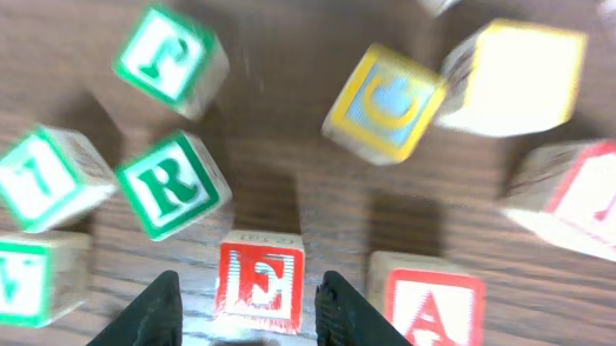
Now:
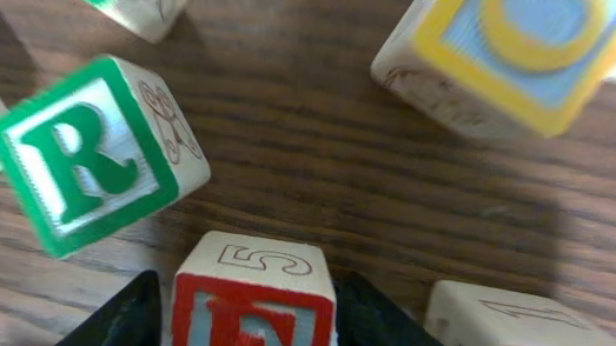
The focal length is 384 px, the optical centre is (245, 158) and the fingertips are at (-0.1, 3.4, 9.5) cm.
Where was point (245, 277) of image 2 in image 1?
[256, 243]
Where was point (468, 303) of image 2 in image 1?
[385, 258]
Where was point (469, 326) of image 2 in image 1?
[383, 269]
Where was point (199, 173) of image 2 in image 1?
[227, 193]
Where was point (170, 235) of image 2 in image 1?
[209, 235]
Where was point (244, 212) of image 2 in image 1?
[254, 218]
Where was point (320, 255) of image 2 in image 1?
[299, 238]
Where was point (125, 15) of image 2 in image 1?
[185, 111]
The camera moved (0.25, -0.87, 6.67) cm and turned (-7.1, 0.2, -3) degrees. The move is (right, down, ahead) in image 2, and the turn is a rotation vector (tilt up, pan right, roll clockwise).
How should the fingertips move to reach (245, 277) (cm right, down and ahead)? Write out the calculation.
Match in image 1: (256, 243)
Lens distortion: small
Without the rotation = (256, 243) rotated by (7.1, -0.2, 3) degrees = (251, 195)
Disparity in y = 195 - 277 = -82 px
Pixels from centre = 195 - 158 = 37 px
Depth = (focal length · move down - pixels from centre · move ahead) / disparity = (384 · (-0.87) - 37 · 6.67) / (-82) = (-334.08 - 246.79) / (-82) = -580.87 / (-82) = 7.1 cm
Right of the camera = (x - centre x) · depth / focal length = (245 - 245) · 7.1 / 384 = 0.0 cm
Down from the camera = (y - centre y) · depth / focal length = (277 - 158) · 7.1 / 384 = 2.2 cm
From the fingertips = (right, down, depth) - fingertips = (0.0, 2.2, 7.1) - (-0.1, 3.4, 9.5) = (0.1, -1.2, -2.4) cm
Would closing now pinch that exact spot? no
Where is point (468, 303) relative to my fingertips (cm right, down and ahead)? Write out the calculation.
Match in image 1: (385, 258)
Lens distortion: small
Without the rotation = (385, 258) rotated by (7.1, -0.2, 3) degrees = (376, 215)
Disparity in x = 376 - 468 = -92 px
Pixels from centre = 376 - 245 = 131 px
Depth = (focal length · move right - pixels from centre · move ahead) / disparity = (384 · 0.25 - 131 · 6.67) / (-92) = (96 - 873.77) / (-92) = -777.77 / (-92) = 8.5 cm
Right of the camera = (x - centre x) · depth / focal length = (468 - 245) · 8.5 / 384 = 4.9 cm
Down from the camera = (y - centre y) · depth / focal length = (303 - 158) · 8.5 / 384 = 3.2 cm
From the fingertips = (right, down, depth) - fingertips = (4.9, 3.2, 8.5) - (-0.1, 3.4, 9.5) = (5.0, -0.2, -1.0) cm
Would closing now pinch that exact spot? no
